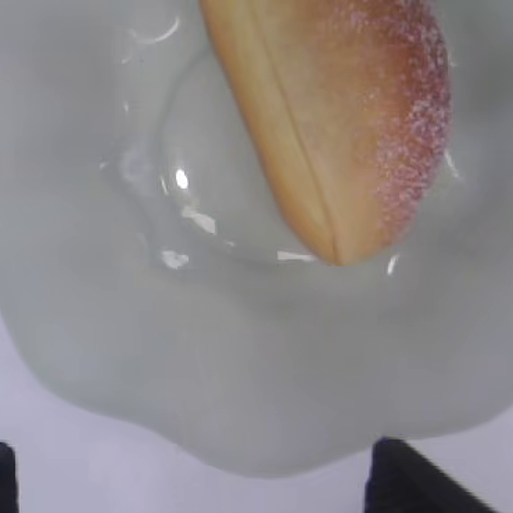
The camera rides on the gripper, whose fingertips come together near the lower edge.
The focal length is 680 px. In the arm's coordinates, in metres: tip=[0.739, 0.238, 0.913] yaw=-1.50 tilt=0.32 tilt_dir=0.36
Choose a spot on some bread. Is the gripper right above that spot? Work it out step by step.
Bread: at (338, 82)
Spot straight below the gripper: (215, 388)
Offset right in the image ≈ 0.035 m
Offset up in the image ≈ 0.091 m
Image right, in the arm's axes = (cos(yaw), sin(yaw)) = (cos(-1.50), sin(-1.50)) = (0.071, -0.997)
Image up, in the arm's axes = (-sin(yaw), cos(yaw)) = (0.997, 0.071)
Move = offset right × image right + offset up × image up = 0.035 × (0.071, -0.997) + 0.091 × (0.997, 0.071) = (0.093, -0.028) m
New position = tip + move = (0.739, 0.238) + (0.093, -0.028) = (0.832, 0.210) m
Length of the move = √(0.093² + (-0.028)²) = 0.097 m
Lined up (within 0.02 m)? 0.097 ≥ 0.02, so no
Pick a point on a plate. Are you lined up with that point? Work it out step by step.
Plate: at (101, 186)
Spot straight below the gripper: (215, 388)
Offset right in the image ≈ -0.043 m
Offset up in the image ≈ 0.068 m
Image right, in the arm's axes = (cos(yaw), sin(yaw)) = (cos(-1.50), sin(-1.50)) = (0.071, -0.997)
Image up, in the arm's axes = (-sin(yaw), cos(yaw)) = (0.997, 0.071)
Move = offset right × image right + offset up × image up = -0.043 × (0.071, -0.997) + 0.068 × (0.997, 0.071) = (0.065, 0.048) m
New position = tip + move = (0.739, 0.238) + (0.065, 0.048) = (0.804, 0.286) m
Length of the move = √(0.065² + 0.048²) = 0.081 m
Lined up (within 0.02 m)? 0.081 ≥ 0.02, so no
